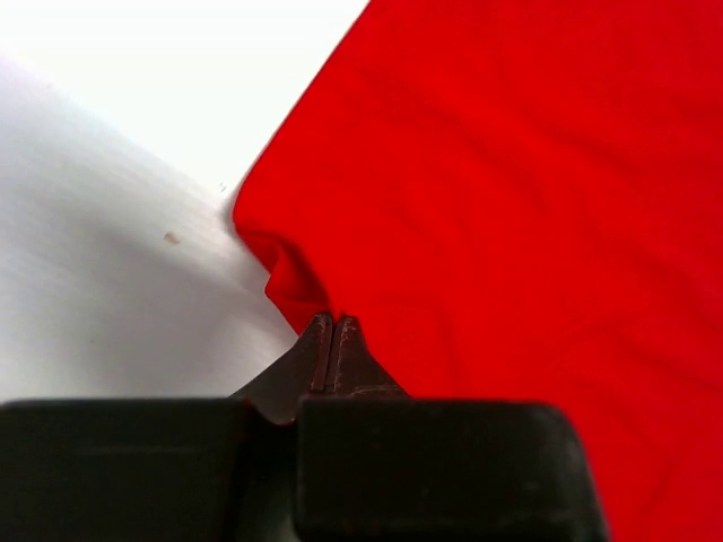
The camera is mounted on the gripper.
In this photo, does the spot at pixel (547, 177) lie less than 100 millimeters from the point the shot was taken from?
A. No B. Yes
A
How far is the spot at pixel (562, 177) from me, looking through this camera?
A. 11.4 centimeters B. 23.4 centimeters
B
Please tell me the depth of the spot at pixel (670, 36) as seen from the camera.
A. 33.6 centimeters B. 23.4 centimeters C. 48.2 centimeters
B
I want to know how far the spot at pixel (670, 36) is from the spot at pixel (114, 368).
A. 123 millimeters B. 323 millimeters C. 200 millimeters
B
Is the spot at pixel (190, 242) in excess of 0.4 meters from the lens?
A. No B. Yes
A
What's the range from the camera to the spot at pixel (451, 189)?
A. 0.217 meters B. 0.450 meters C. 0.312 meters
A
